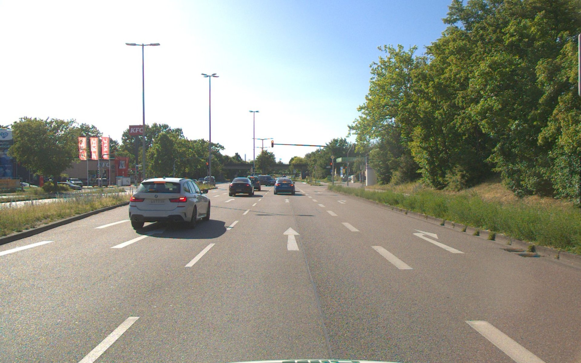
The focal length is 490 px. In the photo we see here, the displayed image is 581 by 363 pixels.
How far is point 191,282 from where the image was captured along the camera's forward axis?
7.09 meters

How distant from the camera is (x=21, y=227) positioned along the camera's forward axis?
12.8 meters

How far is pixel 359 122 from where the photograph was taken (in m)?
51.3

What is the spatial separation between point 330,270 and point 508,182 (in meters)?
17.1

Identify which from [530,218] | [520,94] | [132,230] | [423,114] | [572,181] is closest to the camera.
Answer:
[530,218]

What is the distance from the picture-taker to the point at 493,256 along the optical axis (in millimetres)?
9845

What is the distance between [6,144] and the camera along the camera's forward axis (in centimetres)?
6667

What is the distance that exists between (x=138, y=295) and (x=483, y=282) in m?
5.00

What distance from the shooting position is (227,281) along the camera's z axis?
7.17m

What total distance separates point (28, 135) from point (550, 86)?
173ft

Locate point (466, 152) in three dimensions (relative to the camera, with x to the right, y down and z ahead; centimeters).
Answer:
(1097, -161, 3137)

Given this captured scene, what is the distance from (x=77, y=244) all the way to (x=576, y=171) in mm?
15582

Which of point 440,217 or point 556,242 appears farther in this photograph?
point 440,217

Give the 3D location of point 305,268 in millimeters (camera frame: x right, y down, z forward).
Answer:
(177, 1463, 8340)

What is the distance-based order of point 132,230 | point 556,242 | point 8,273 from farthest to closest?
point 132,230 > point 556,242 > point 8,273

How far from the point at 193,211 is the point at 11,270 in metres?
6.69

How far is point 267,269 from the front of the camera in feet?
26.5

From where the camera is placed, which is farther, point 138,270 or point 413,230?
point 413,230

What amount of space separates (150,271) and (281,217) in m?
11.2

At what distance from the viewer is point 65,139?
5628 centimetres

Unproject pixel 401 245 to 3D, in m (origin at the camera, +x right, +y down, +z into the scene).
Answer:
(2.47, 1.48, 11.33)

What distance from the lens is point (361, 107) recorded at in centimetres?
5087

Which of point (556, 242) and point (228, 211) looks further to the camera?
point (228, 211)
